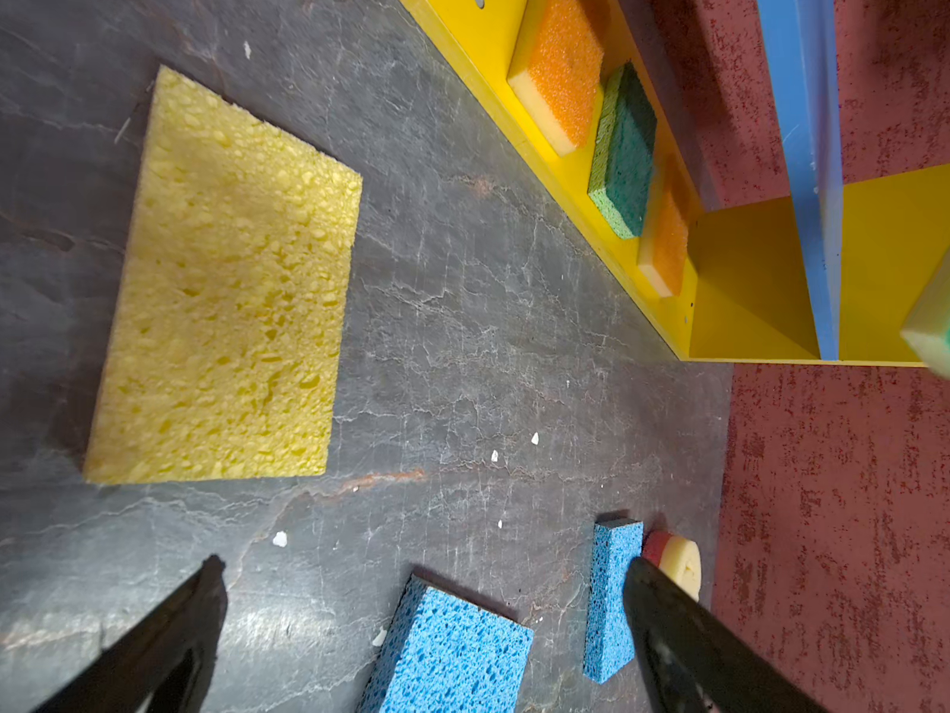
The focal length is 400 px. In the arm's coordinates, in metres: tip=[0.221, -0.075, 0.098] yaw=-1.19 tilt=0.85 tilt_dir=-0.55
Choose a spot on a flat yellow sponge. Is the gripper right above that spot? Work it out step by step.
Flat yellow sponge: pixel (230, 297)
Going straight down, the gripper lands at: (265, 489)
Error right in the image ≈ -0.019 m
Error up in the image ≈ 0.069 m
Image right, in the arm's axes = (cos(yaw), sin(yaw)) = (cos(-1.19), sin(-1.19)) = (0.372, -0.928)
Image up, in the arm's axes = (-sin(yaw), cos(yaw)) = (0.928, 0.372)
Move = error right × image right + error up × image up = -0.019 × (0.372, -0.928) + 0.069 × (0.928, 0.372) = (0.057, 0.043) m
New position = tip + move = (0.221, -0.075) + (0.057, 0.043) = (0.278, -0.032) m
Length of the move = √(0.057² + 0.043²) = 0.071 m
Lined up (within 0.02 m)? 0.071 ≥ 0.02, so no
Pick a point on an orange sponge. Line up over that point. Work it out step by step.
Orange sponge: pixel (563, 67)
Going straight down, the gripper lands at: (265, 489)
Error right in the image ≈ 0.174 m
Error up in the image ≈ 0.220 m
Image right, in the arm's axes = (cos(yaw), sin(yaw)) = (cos(-1.19), sin(-1.19)) = (0.372, -0.928)
Image up, in the arm's axes = (-sin(yaw), cos(yaw)) = (0.928, 0.372)
Move = error right × image right + error up × image up = 0.174 × (0.372, -0.928) + 0.220 × (0.928, 0.372) = (0.269, -0.080) m
New position = tip + move = (0.221, -0.075) + (0.269, -0.080) = (0.490, -0.155) m
Length of the move = √(0.269² + (-0.080)²) = 0.281 m
Lined up already (within 0.02 m)? 0.281 ≥ 0.02, so no
